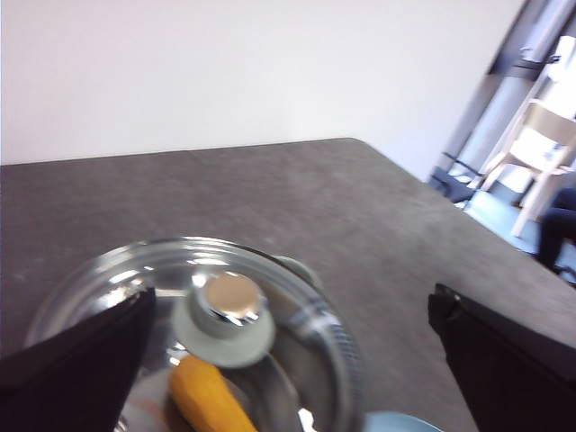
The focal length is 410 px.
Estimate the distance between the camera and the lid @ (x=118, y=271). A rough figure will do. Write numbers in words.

Thirty-four centimetres.

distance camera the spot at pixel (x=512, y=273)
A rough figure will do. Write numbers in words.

Eighty-one centimetres.

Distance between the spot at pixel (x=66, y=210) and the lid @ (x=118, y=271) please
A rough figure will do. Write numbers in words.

Twenty-nine centimetres.

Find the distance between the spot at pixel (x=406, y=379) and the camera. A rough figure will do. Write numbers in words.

Fifty-two centimetres.

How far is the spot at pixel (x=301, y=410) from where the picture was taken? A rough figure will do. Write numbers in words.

Thirty-eight centimetres.

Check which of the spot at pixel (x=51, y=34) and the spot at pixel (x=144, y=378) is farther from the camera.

The spot at pixel (x=51, y=34).

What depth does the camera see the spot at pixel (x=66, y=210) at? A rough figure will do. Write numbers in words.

Fifty-seven centimetres.

